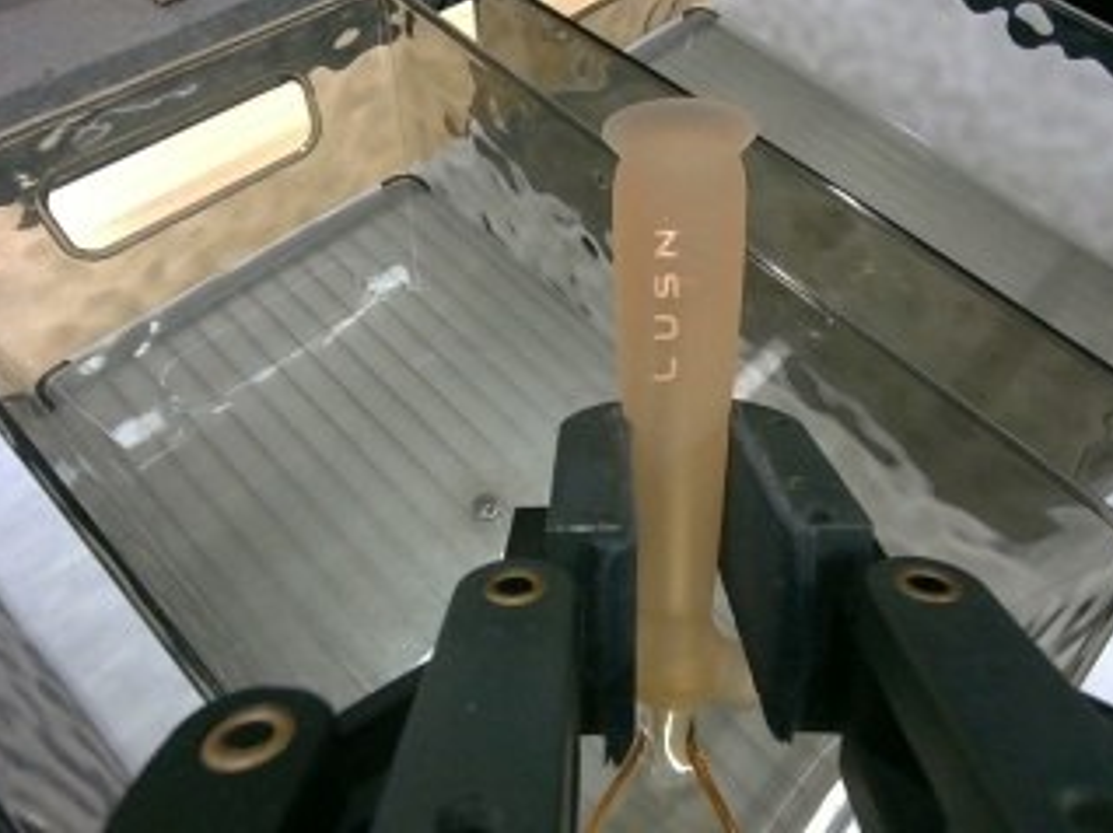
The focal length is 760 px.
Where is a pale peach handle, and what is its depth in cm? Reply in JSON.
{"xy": [680, 271], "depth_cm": 8.0}
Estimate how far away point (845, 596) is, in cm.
7.4
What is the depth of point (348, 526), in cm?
22.1
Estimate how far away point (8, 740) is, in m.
0.138
